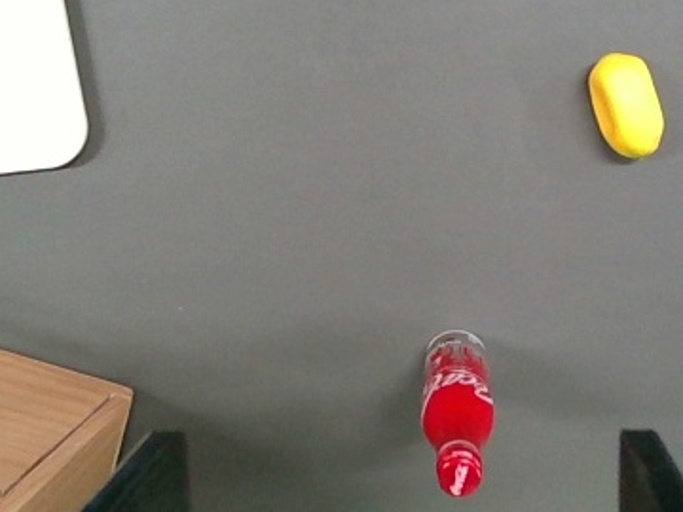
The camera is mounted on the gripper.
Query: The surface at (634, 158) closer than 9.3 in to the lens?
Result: no
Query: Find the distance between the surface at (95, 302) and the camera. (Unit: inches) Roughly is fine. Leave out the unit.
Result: 26
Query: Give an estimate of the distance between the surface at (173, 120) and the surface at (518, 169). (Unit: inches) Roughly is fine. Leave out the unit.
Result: 11
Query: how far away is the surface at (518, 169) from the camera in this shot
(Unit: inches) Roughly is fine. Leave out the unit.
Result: 23
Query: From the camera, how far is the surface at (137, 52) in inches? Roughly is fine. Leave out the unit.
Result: 23
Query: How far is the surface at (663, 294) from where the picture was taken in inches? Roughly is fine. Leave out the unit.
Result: 23
